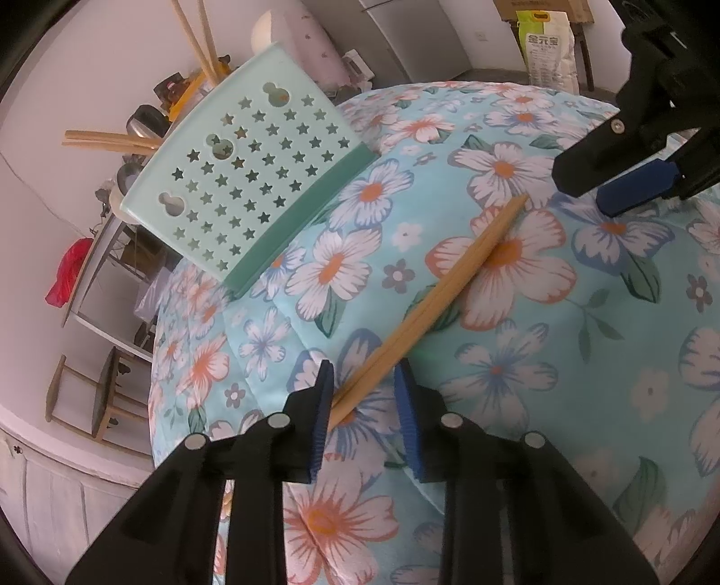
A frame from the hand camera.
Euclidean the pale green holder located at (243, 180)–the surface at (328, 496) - 0.211 metres
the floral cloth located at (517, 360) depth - 0.087 metres
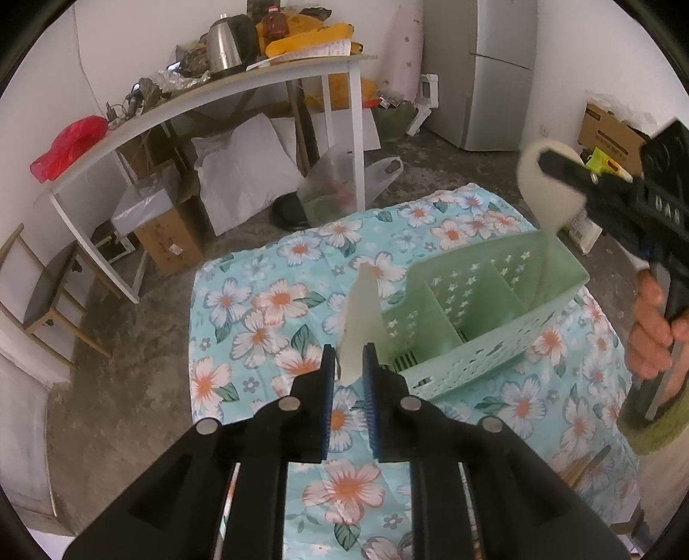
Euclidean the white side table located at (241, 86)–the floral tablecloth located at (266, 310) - 0.573 metres
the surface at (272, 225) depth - 1.162 metres
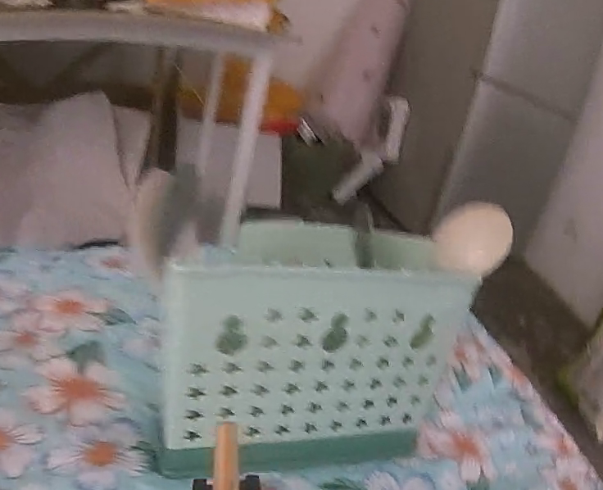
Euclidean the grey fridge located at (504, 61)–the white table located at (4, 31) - 1.598 metres
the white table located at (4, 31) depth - 0.684 metres
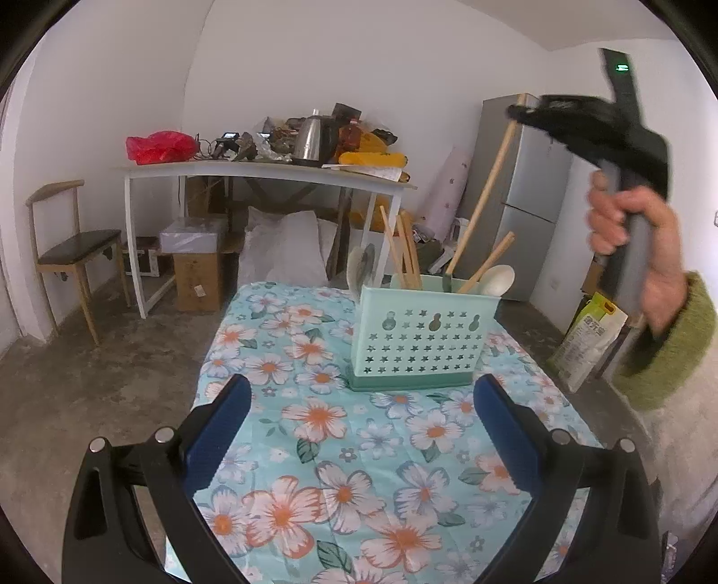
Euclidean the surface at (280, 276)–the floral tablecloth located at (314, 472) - 1.314 metres
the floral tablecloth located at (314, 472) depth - 0.215 metres
